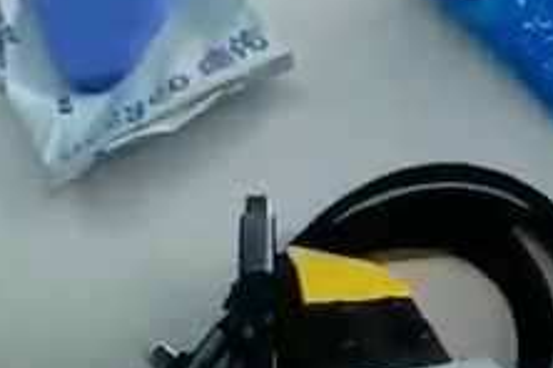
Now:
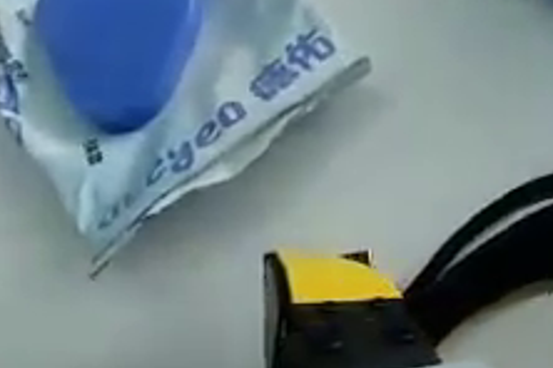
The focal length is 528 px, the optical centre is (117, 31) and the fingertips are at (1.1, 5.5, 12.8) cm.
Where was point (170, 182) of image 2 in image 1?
[123, 129]
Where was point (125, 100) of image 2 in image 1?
[98, 68]
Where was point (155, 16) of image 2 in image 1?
[131, 2]
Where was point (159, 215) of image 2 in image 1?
[111, 152]
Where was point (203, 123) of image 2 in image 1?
[155, 88]
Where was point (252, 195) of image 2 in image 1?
[186, 144]
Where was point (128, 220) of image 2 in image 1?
[86, 155]
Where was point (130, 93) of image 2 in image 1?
[103, 62]
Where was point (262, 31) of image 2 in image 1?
[215, 23]
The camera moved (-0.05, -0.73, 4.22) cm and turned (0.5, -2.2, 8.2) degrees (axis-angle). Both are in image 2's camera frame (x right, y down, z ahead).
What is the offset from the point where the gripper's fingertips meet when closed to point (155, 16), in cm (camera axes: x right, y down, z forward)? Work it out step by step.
Same point in image 1: (131, 2)
Lens distortion: small
Without the rotation = (131, 2) rotated by (-0.5, 2.2, -8.2) degrees = (147, 3)
Shift in y = 3 − 16 = -13 px
Pixels from centre = 3 − 31 = -28 px
Depth = (focal length × move down − pixels from centre × move ahead) / shift = (528 × (-0.73) − (-28) × 4.22) / (-13) = (-385.44 − (-118.16)) / (-13) = -267.28 / (-13) = 20.6 cm
Right of the camera = (x − centre x) × depth / focal length = (155 − 117) × 20.6 / 528 = 1.5 cm
Down from the camera = (y − centre y) × depth / focal length = (16 − 31) × 20.6 / 528 = -0.6 cm
From the fingertips = (right, down, depth) − fingertips = (1.5, -0.6, 20.6) − (1.1, 5.5, 12.8) = (0.4, -6.1, 7.8) cm
Between the fingers? no
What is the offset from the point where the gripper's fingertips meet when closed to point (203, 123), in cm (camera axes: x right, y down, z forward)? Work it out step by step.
Same point in image 1: (155, 88)
Lens distortion: small
Without the rotation = (155, 88) rotated by (-0.5, 2.2, -8.2) degrees = (184, 85)
Shift in y = 85 − 123 = -38 px
Pixels from centre = 85 − 31 = 54 px
Depth = (focal length × move down − pixels from centre × move ahead) / shift = (528 × (-0.73) − 54 × 4.22) / (-38) = (-385.44 − 227.88) / (-38) = -613.32 / (-38) = 16.1 cm
Right of the camera = (x − centre x) × depth / focal length = (203 − 117) × 16.1 / 528 = 2.6 cm
Down from the camera = (y − centre y) × depth / focal length = (123 − 31) × 16.1 / 528 = 2.8 cm
From the fingertips = (right, down, depth) − fingertips = (2.6, 2.8, 16.1) − (1.1, 5.5, 12.8) = (1.5, -2.7, 3.3) cm
Between the fingers? no
